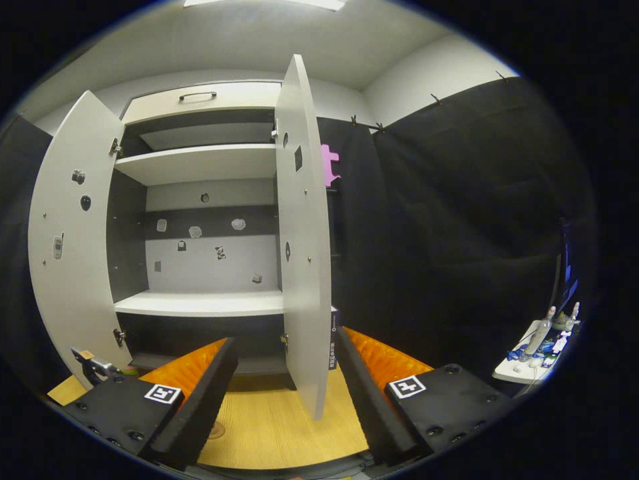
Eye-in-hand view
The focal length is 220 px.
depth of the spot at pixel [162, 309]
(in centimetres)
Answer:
42.6 cm.
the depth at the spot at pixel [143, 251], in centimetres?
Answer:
59.8 cm.
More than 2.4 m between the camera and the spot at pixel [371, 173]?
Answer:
No.
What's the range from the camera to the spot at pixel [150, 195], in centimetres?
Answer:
62.2 cm.
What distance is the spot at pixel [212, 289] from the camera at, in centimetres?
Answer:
71.6 cm.
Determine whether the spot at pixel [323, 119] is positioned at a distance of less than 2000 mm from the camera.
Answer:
Yes.
